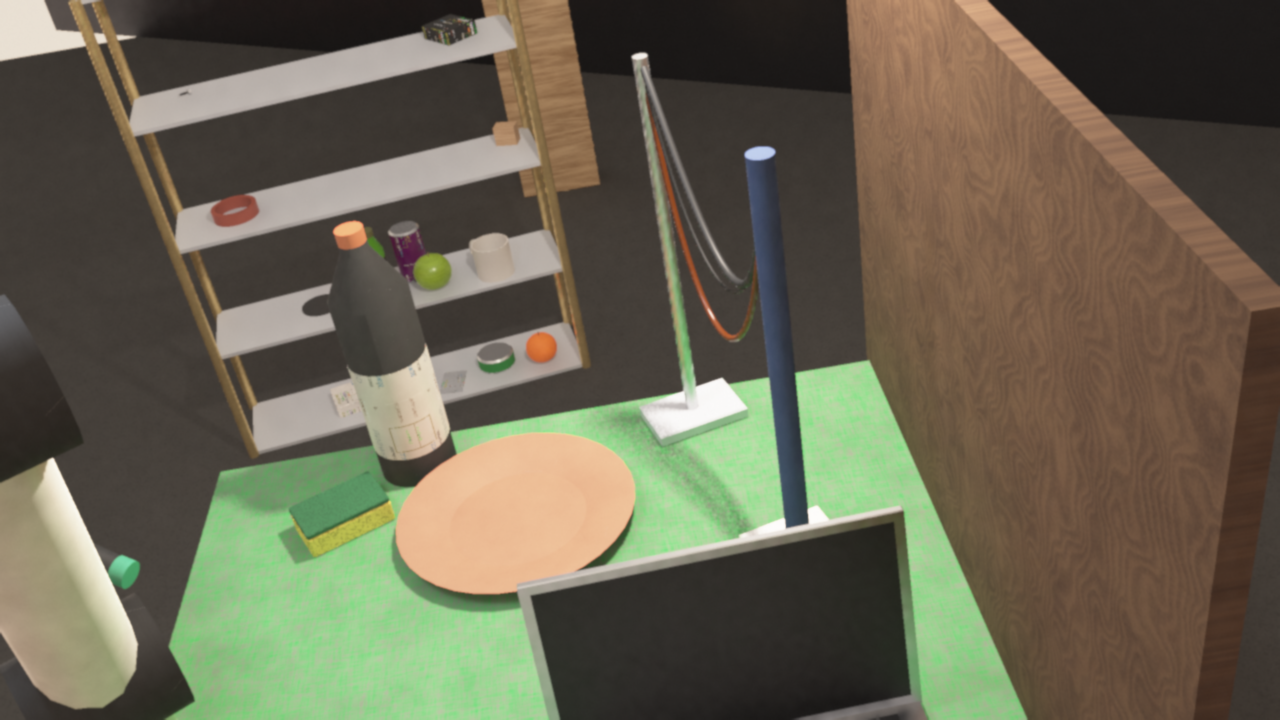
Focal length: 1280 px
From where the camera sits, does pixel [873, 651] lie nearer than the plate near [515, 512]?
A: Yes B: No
A
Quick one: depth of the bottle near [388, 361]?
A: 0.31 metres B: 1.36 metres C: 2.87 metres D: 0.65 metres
B
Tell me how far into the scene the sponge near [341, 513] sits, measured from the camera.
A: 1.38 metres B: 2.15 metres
A
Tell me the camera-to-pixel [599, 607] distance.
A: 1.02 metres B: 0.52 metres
A
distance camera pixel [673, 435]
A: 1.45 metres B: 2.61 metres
A
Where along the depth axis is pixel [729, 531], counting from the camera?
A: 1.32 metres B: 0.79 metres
A
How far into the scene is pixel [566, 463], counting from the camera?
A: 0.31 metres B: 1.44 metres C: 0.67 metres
B
